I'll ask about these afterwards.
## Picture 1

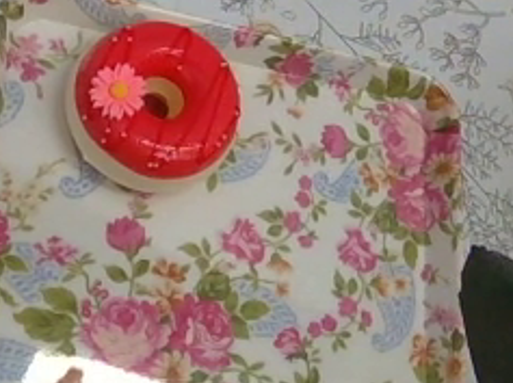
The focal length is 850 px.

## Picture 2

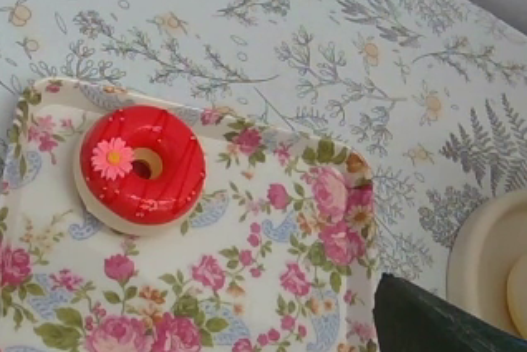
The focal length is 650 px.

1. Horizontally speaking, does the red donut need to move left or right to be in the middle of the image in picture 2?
Right.
